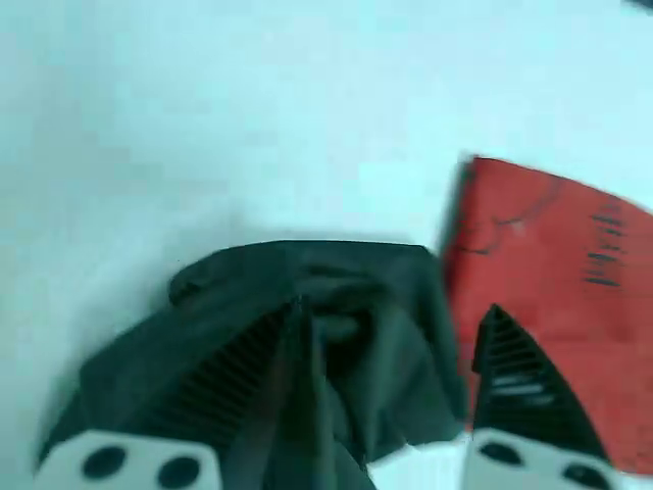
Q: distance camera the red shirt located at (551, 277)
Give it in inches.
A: Somewhere near 9.7in.
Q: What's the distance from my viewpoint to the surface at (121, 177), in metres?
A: Depth: 0.240m.
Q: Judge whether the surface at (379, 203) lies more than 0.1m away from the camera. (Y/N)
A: Y.
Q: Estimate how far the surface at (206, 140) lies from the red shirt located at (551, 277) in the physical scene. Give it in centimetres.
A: Somewhere around 19.9cm.
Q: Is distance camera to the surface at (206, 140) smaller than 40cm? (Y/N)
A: Y.
